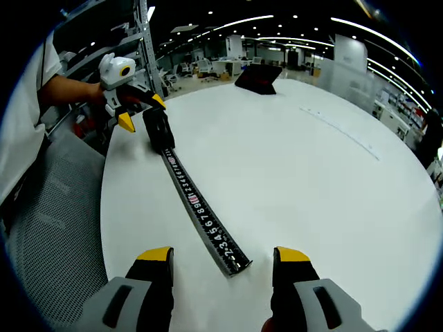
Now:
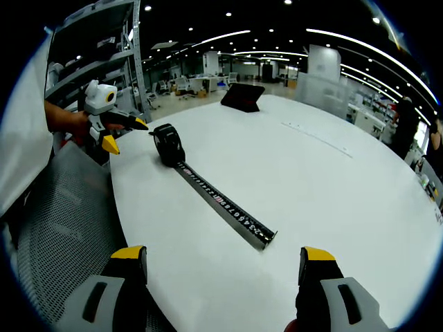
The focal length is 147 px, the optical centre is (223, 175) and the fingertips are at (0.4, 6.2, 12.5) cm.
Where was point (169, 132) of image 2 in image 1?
[157, 115]
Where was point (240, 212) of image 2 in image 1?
[214, 221]
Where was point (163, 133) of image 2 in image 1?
[151, 117]
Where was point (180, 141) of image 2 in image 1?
[168, 125]
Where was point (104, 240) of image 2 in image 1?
[88, 232]
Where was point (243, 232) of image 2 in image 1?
[212, 249]
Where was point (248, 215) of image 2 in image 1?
[222, 227]
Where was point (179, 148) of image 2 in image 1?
[167, 133]
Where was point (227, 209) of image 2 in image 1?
[199, 214]
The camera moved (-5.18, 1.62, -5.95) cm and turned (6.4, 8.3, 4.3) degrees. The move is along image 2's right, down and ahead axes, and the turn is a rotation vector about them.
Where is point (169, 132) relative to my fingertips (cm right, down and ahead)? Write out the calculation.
In image 1: (157, 115)
Lens distortion: too large to triangulate
Depth ≈ 28.8 cm
Right of the camera ≈ -11.3 cm
Down from the camera ≈ -9.2 cm
Offset = (right, down, depth) - fingertips = (-11.3, -9.2, 28.8) - (0.4, 6.2, 12.5) = (-11.7, -15.4, 16.3) cm
Between the fingers? no
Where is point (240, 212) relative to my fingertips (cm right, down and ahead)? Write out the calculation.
In image 1: (214, 221)
Lens distortion: small
Without the rotation = (214, 221) rotated by (-6.4, -8.3, -4.3) degrees = (196, 242)
Parallax in x = 196 - 240 = -44 px
Pixels from centre = 196 - 223 = -27 px
Depth = (focal length * move right - pixels from centre * move ahead) / parallax = (147 * (-5.18) - (-27) * (-5.95)) / (-44) = (-761.46 - 160.65) / (-44) = -922.11 / (-44) = 21.0 cm
Right of the camera = (x - centre x) * depth / focal length = (240 - 223) * 21.0 / 147 = 2.4 cm
Down from the camera = (y - centre y) * depth / focal length = (212 - 175) * 21.0 / 147 = 5.3 cm
Offset = (right, down, depth) - fingertips = (2.4, 5.3, 21.0) - (0.4, 6.2, 12.5) = (2.0, -0.9, 8.5) cm
Between the fingers? no
